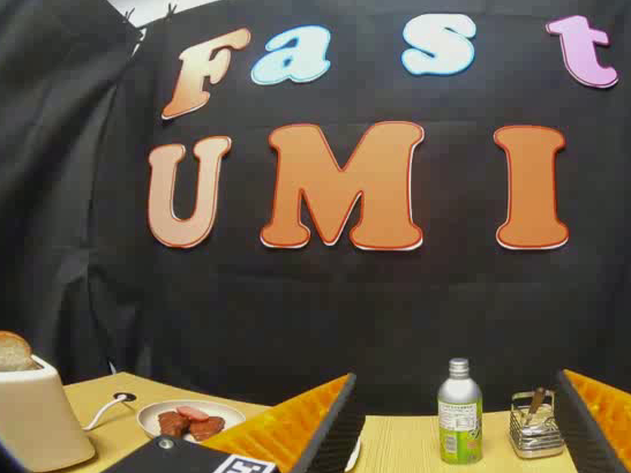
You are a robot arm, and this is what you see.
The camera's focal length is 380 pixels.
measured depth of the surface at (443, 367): 74cm.
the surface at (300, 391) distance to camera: 85cm.
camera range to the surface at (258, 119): 98cm.
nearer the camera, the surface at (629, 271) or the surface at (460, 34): The surface at (629, 271).
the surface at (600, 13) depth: 70cm.
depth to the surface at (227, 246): 96cm.
